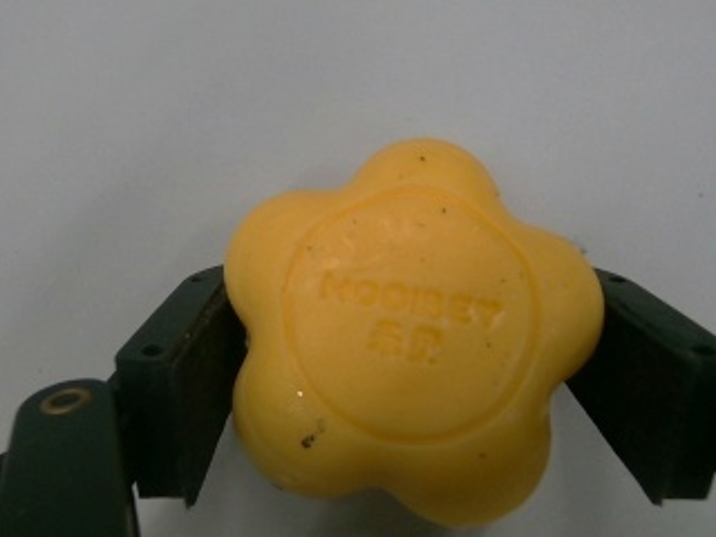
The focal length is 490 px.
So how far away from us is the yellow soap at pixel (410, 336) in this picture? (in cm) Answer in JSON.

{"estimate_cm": 7.2}

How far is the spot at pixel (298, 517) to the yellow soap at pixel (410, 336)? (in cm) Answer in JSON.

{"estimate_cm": 5.2}

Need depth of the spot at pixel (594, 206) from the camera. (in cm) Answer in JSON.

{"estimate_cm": 11.4}

